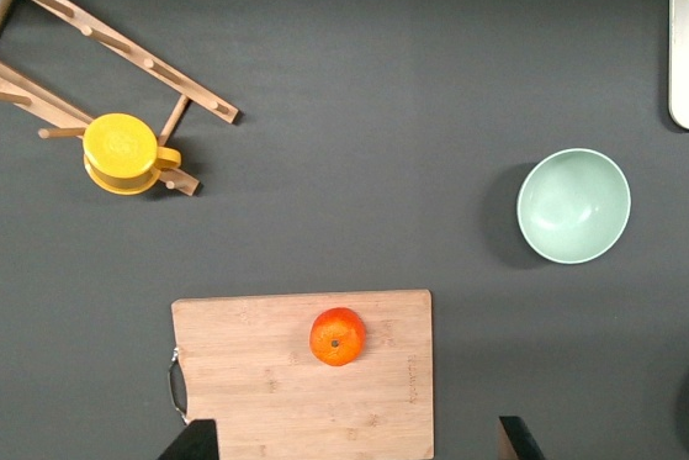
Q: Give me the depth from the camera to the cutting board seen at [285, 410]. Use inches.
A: About 25.2 in from the camera.
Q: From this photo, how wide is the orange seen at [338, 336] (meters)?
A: About 0.071 m across.
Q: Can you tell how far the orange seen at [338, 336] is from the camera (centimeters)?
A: Looks like 56.6 cm.
